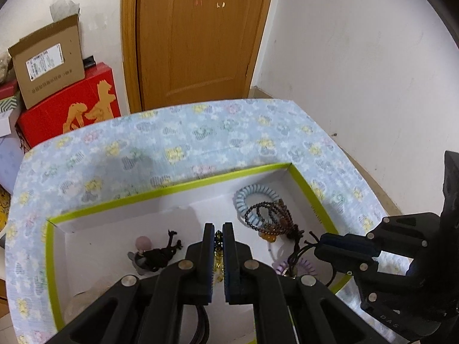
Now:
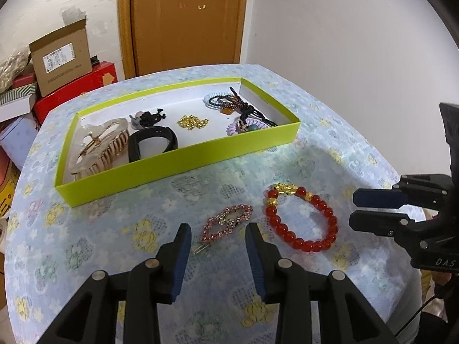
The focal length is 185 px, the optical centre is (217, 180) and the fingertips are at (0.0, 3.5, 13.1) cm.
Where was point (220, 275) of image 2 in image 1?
out of view
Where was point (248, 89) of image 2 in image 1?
[294, 183]
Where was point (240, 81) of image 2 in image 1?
[286, 168]
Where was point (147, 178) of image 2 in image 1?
out of view
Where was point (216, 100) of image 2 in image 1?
[255, 215]
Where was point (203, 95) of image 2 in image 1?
[233, 191]
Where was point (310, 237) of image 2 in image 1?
out of view
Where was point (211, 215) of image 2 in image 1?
out of view
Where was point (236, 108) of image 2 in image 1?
[282, 233]
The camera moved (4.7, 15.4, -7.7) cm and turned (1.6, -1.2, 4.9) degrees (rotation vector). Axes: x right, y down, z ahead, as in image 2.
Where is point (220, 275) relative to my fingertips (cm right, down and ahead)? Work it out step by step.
In image 1: out of view, so can't triangulate
Depth by eye ≈ 12.1 cm
Right of the camera ≈ 0.2 cm
Down from the camera ≈ 6.9 cm
Offset = (right, down, depth) - fingertips = (0.2, 6.9, 12.1) - (0.0, 3.5, 13.1) = (0.2, 3.4, -1.0) cm
Would the fingertips close on that exact spot? no
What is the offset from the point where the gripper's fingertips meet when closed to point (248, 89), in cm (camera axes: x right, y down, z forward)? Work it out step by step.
In image 1: (294, 183)
Lens distortion: too large to triangulate
Depth by eye ≈ 27.7 cm
Right of the camera ≈ 5.1 cm
Down from the camera ≈ -15.1 cm
Offset = (right, down, depth) - fingertips = (5.1, -15.1, 27.7) - (0.0, 3.5, 13.1) = (5.1, -18.6, 14.6) cm
Would the fingertips close on that exact spot? no
